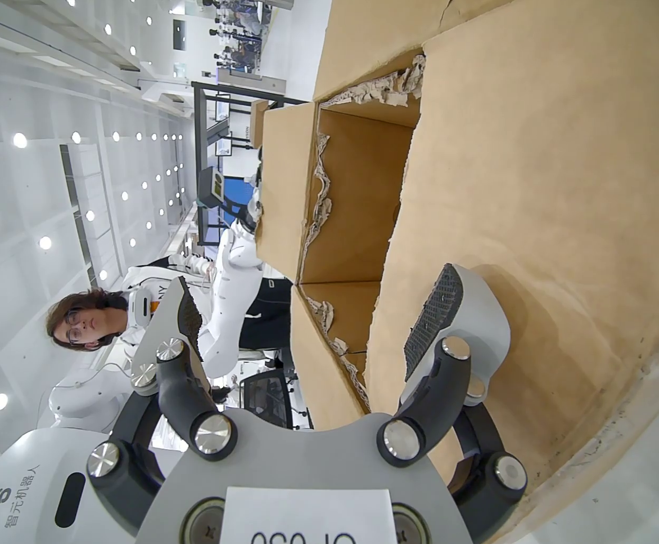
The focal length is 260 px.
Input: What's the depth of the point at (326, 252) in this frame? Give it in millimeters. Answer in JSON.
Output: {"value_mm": 351}
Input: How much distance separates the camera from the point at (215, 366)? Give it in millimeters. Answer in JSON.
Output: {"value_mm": 663}
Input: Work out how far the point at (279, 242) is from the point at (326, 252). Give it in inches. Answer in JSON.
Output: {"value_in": 3.4}
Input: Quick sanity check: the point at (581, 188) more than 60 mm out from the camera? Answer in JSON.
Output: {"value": true}
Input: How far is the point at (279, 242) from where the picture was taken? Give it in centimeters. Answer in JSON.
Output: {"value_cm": 39.4}
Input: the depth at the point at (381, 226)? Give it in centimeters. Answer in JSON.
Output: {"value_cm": 37.0}
